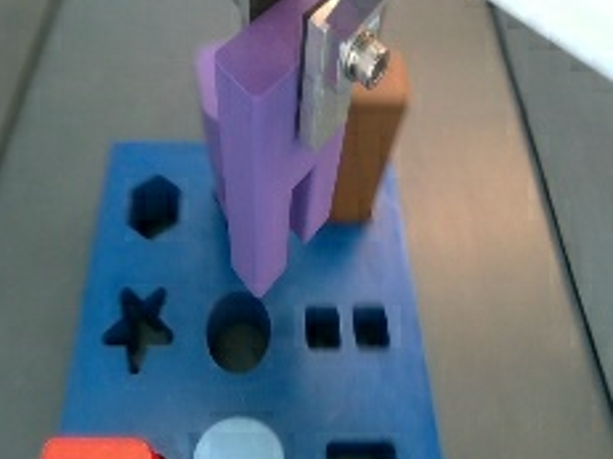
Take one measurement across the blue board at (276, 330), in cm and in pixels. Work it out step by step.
Real size ≈ 22.4 cm
Endpoints: (80, 330), (417, 330)
Size in pixels = 417 - 80 = 337 px
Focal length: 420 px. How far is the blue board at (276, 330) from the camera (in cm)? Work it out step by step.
Depth = focal length × real size / size in pixels = 420 × 22.4 / 337 = 27.9 cm
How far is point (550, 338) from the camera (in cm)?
32.8
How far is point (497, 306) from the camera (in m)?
0.34
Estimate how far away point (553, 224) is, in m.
0.37
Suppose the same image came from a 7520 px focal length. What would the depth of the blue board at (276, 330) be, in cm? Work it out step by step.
Depth = focal length × real size / size in pixels = 7520 × 22.4 / 337 = 499.8 cm
